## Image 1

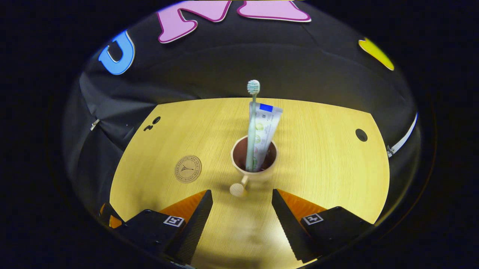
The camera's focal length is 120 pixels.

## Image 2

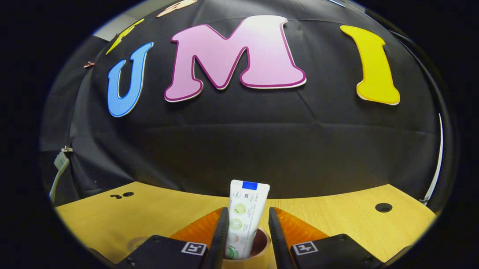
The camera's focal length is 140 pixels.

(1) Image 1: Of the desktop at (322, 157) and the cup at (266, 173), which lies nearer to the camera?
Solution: The cup.
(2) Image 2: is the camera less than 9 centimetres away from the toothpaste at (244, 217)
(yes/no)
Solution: No.
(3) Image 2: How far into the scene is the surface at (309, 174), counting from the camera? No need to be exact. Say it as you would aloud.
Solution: Thirty-three centimetres.
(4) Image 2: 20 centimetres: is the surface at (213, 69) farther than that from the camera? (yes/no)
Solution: Yes.
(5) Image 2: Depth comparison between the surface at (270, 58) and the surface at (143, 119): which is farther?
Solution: The surface at (143, 119).
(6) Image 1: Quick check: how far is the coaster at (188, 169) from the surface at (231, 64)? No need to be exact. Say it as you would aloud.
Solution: Thirty-six centimetres.
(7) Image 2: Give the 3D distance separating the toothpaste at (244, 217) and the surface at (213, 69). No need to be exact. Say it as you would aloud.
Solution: Thirty-five centimetres.
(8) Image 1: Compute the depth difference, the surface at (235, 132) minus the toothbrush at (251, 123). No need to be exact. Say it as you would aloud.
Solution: Sixteen centimetres.
